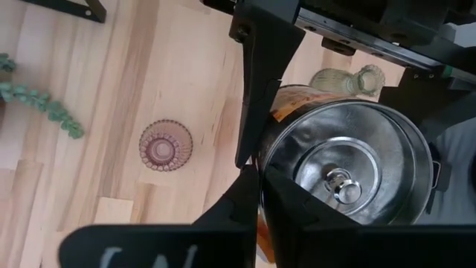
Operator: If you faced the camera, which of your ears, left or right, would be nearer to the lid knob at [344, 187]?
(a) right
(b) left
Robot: b
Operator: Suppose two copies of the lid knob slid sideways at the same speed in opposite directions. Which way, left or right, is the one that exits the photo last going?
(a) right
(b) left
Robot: b
